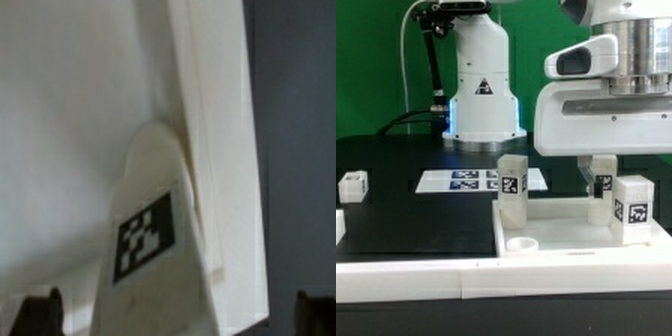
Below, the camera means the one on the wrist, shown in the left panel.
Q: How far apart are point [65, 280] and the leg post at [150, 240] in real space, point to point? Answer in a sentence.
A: The distance of point [65, 280] from the leg post at [150, 240] is about 0.091 meters.
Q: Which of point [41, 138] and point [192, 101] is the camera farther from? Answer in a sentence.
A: From the camera's viewpoint, the farther of point [41, 138] and point [192, 101] is point [41, 138].
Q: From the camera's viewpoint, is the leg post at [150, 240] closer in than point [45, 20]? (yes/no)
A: yes
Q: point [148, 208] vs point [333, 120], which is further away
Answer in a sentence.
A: Of point [148, 208] and point [333, 120], the one with the larger depth is point [333, 120].
